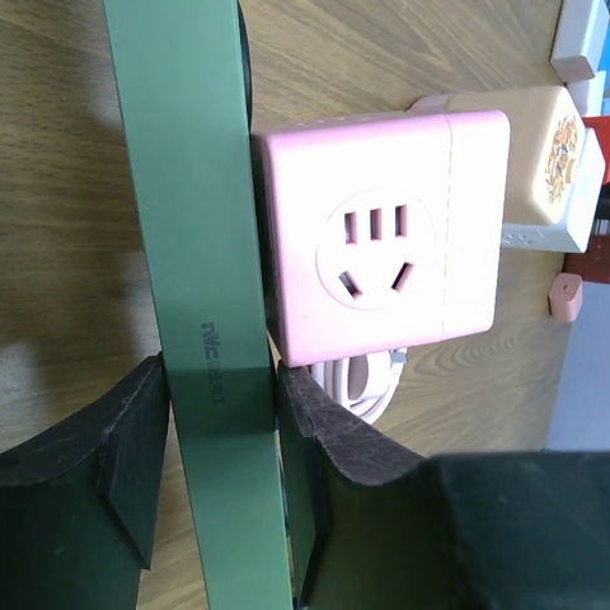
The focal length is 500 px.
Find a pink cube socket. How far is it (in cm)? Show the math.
Pixel: (380, 254)
Edge pixels: (382, 119), (406, 347)
Apparent size = √((406 − 382)² + (347 − 119)²) = 229 px
Real size ≈ 5.7 cm
Depth = focal length × real size ÷ apparent size = 500 × 5.7 ÷ 229 = 12.4 cm
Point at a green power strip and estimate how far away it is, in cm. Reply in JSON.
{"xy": [216, 319], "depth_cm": 12.5}
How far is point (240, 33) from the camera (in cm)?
10.7
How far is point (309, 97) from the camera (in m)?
0.235
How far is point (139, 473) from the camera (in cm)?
10.2
